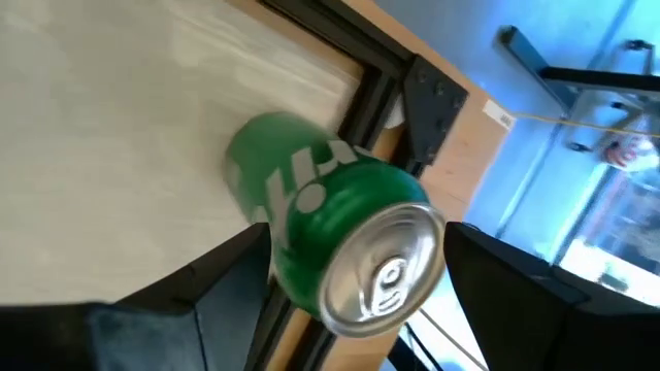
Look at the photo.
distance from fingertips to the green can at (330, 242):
1.3 cm
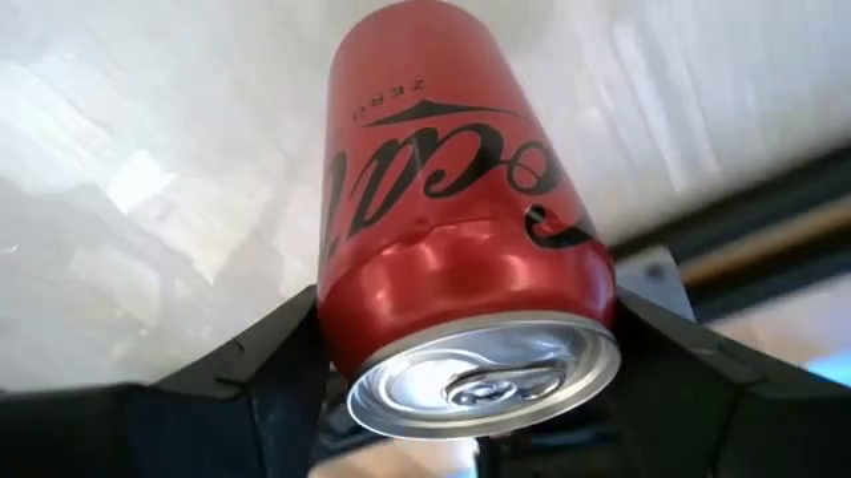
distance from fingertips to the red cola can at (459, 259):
3.9 cm
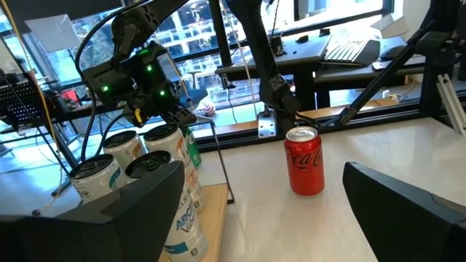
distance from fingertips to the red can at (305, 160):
31.7 cm
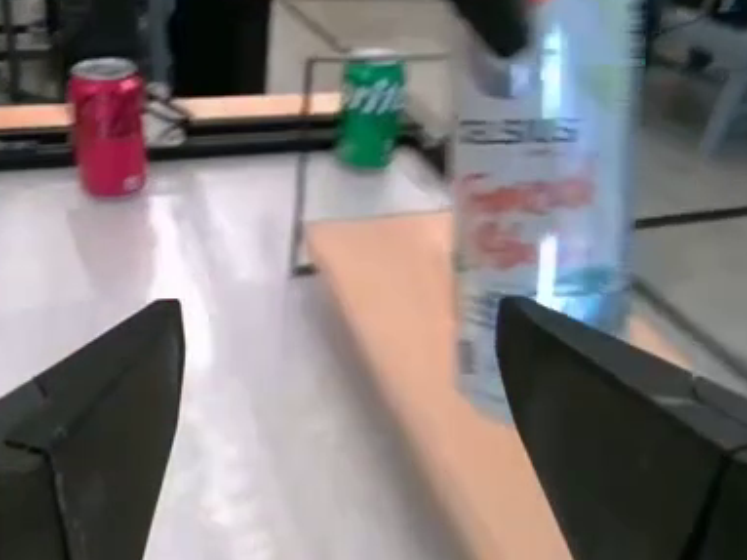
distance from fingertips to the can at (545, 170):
11.2 cm
